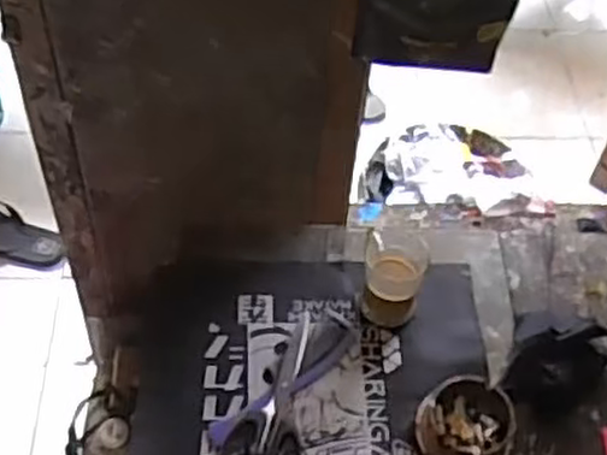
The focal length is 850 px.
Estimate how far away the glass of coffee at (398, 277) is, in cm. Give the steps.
Edge pixels: (399, 227), (390, 328)
Real size: about 11.1 cm
Apparent size = sqrt((399 - 390)^2 + (328 - 227)^2) = 101 px
Depth = focal length * real size / apparent size = 850 * 11.1 / 101 = 93.4 cm
